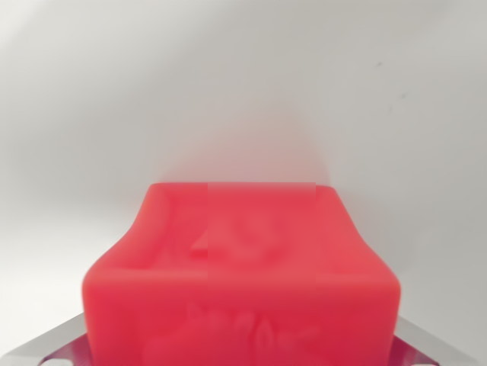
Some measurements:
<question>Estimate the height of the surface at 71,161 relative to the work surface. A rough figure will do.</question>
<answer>Its height is 0 centimeters.</answer>
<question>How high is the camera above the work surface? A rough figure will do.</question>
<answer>It's 11 centimeters up.</answer>
